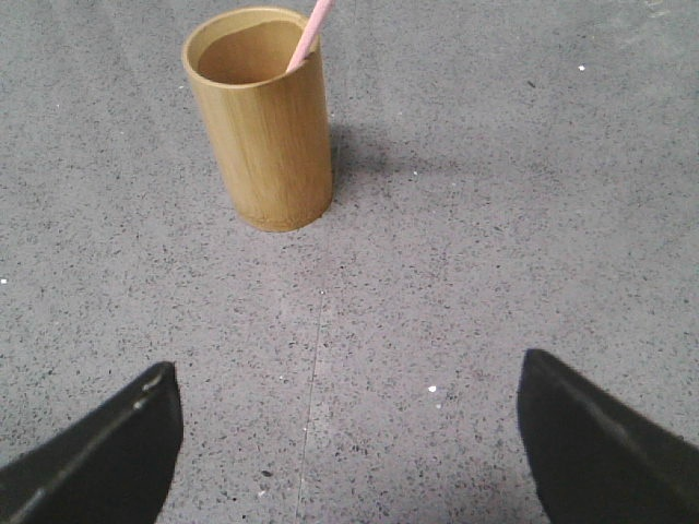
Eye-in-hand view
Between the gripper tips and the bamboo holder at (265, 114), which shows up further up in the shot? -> The bamboo holder at (265, 114)
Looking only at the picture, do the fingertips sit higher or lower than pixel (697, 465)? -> Higher
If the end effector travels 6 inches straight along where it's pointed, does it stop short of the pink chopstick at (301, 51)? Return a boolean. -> True
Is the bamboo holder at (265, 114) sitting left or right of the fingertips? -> left
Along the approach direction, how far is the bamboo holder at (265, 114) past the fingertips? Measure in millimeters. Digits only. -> 218
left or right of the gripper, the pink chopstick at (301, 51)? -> left
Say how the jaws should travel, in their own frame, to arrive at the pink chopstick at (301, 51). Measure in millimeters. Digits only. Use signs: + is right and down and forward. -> (-29, -68, 222)
